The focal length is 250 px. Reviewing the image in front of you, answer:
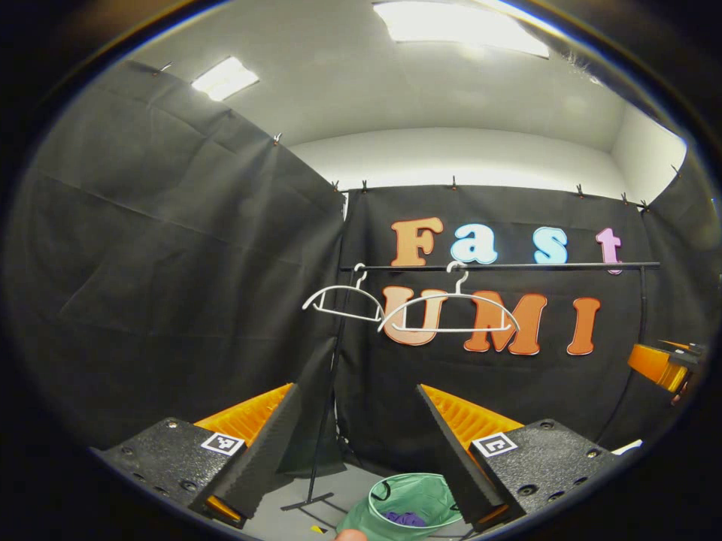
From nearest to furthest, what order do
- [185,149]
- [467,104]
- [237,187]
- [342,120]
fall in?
1. [185,149]
2. [237,187]
3. [467,104]
4. [342,120]

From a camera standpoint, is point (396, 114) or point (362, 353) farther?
point (396, 114)

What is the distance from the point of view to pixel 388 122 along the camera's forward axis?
87.59 inches

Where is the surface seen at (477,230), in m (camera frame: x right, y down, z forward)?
(0.591, -0.233, 1.101)

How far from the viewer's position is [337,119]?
2196 millimetres

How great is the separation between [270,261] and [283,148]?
67.8 cm

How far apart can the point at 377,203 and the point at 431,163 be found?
1.192 meters

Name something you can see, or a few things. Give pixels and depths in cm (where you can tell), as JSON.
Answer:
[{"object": "black rail", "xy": [497, 267], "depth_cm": 52.7}, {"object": "green laundry hamper", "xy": [411, 501]}]

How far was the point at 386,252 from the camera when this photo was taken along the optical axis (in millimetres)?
1269

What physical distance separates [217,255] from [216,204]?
8.12 inches

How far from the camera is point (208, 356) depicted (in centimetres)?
62.0

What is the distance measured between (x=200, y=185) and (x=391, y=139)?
2.349 meters

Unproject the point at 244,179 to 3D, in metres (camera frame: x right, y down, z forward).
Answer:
(-0.470, -0.419, 0.823)

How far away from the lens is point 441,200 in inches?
49.12

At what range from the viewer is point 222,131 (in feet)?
2.236

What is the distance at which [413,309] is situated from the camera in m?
1.114

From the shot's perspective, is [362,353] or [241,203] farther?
[362,353]

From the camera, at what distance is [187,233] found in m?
0.597
